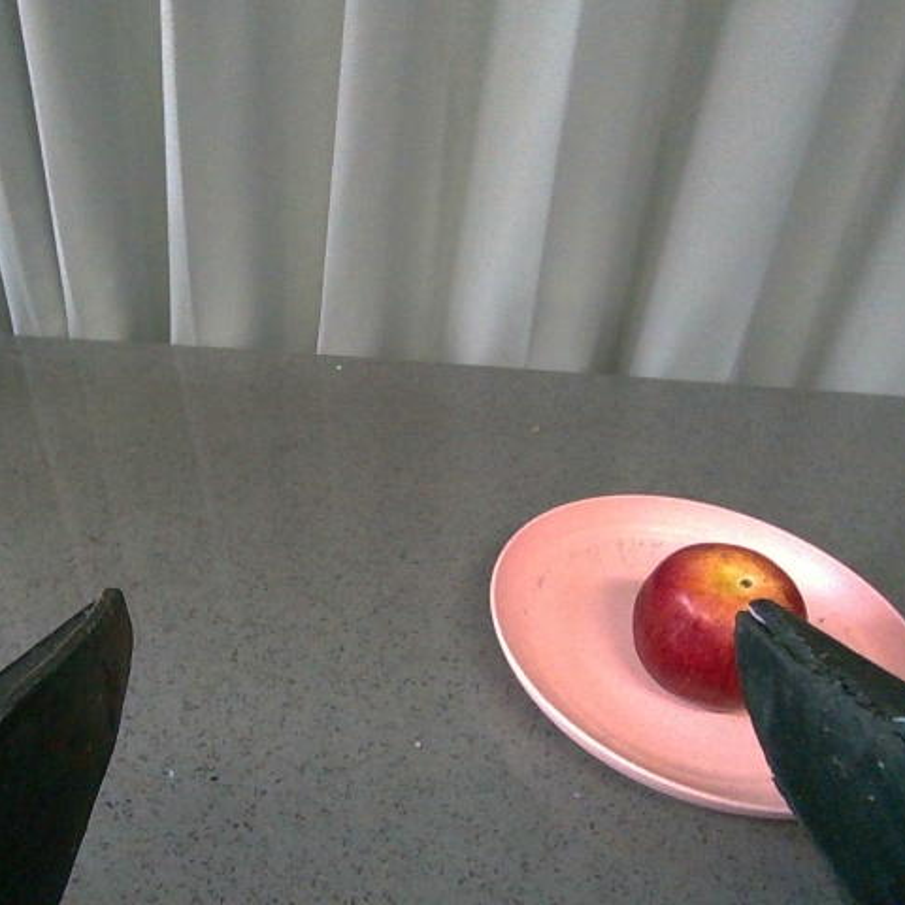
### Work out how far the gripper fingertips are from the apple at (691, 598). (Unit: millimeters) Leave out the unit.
304

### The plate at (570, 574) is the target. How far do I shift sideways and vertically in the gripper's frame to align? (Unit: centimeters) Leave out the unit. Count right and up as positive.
12, -22

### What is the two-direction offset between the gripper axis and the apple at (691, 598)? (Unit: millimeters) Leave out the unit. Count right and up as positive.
152, -168

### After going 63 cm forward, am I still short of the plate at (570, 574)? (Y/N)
N.

